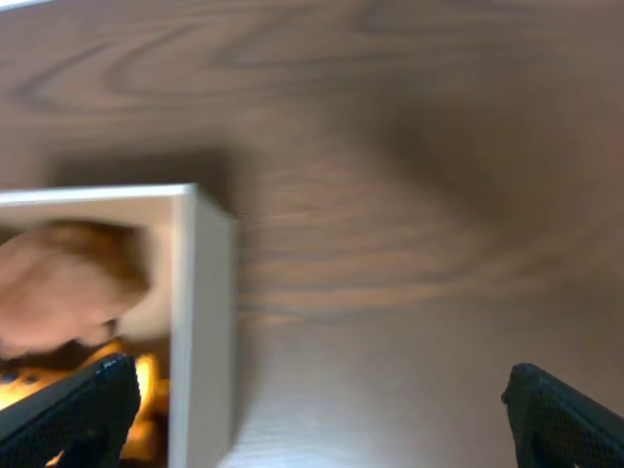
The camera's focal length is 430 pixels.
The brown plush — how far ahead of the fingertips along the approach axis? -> 17.8 centimeters
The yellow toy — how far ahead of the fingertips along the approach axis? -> 14.7 centimeters
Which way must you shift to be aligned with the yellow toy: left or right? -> left
